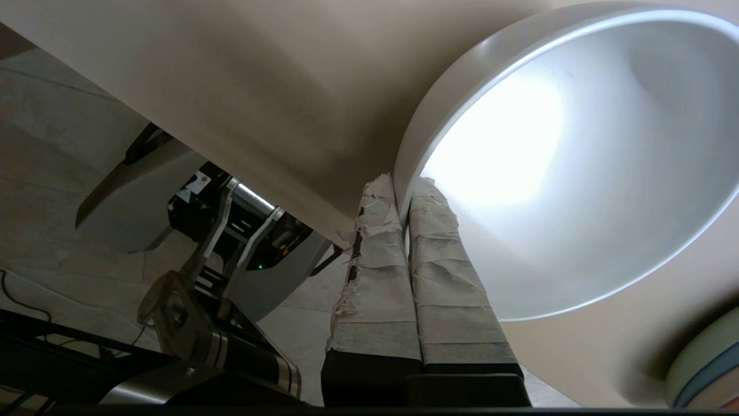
Which of the spot at 79,309 and the spot at 335,33 is at the front, depth-wise? Reply in plain English.
=> Weighing the spot at 79,309 against the spot at 335,33 for camera distance, the nearer is the spot at 335,33.
Please estimate how far the spot at 502,284 lies from the dish at pixel 577,162. Reply in plain English.
=> The segment joining the spot at 502,284 and the dish at pixel 577,162 has a length of 5.2 cm.
Estimate the true distance between the spot at 135,174 and the spot at 79,309. Reply in plain English.
=> Going straight from the spot at 135,174 to the spot at 79,309 covers 82.7 cm.
What depth would a depth sensor at the camera report for the spot at 705,163? Reply in plain English.
=> The distance from the camera to the spot at 705,163 is 11.2 cm.
Is the dish at pixel 577,162 less than 9 cm out from the lens?
=> nope
